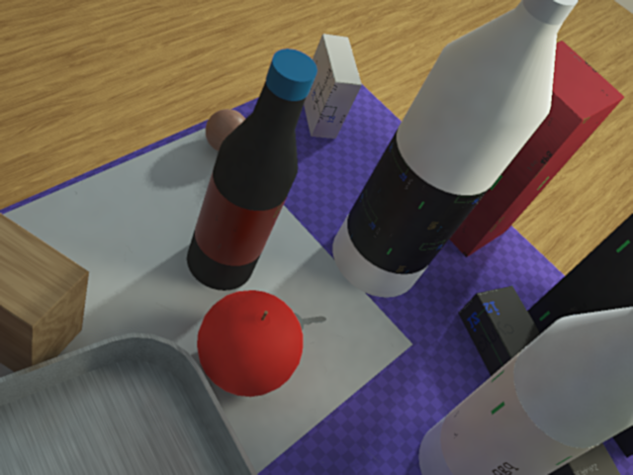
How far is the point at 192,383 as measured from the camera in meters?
0.54

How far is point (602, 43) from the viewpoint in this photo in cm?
301.8

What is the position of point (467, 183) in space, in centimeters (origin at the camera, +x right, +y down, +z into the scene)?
(11.3, -4.0, 54.3)

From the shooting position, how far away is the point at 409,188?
1.848ft

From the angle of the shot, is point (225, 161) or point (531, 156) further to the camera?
point (531, 156)

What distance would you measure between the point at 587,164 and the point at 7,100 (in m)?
1.85

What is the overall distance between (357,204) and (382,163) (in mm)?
58

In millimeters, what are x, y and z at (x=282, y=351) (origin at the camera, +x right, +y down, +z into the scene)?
(-25, 83, 528)

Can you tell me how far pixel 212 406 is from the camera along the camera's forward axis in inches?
20.51

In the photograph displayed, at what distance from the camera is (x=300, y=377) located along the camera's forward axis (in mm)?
597

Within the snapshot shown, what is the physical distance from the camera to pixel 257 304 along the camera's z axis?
53.7cm

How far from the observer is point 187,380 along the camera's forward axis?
21.52 inches

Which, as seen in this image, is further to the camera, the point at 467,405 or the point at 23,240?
the point at 467,405

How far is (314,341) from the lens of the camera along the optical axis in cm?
62.1

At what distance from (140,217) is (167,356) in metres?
0.15

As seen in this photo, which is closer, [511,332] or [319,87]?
[511,332]

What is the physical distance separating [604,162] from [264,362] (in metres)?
2.30
